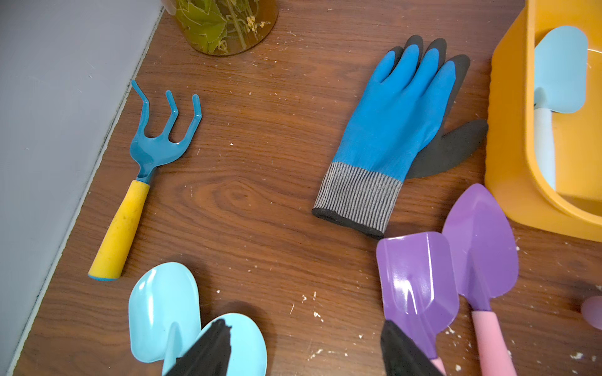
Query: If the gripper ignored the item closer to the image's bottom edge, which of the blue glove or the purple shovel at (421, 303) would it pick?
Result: the blue glove
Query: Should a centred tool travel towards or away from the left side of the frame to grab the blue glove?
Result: away from
